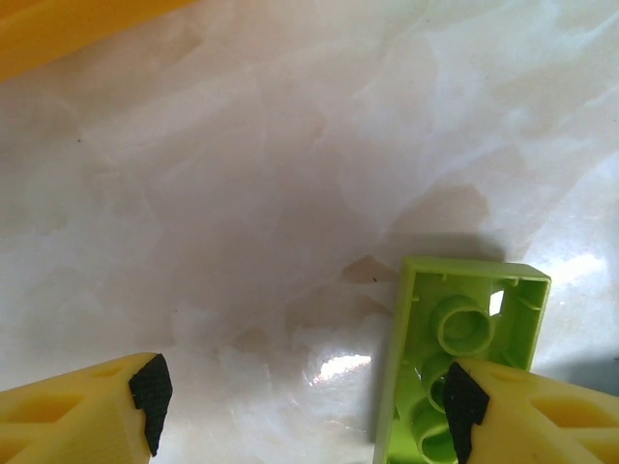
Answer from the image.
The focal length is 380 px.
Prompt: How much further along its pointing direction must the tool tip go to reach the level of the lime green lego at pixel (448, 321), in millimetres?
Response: about 6 mm

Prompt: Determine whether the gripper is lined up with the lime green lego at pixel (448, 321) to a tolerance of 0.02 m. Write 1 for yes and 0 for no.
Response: 0

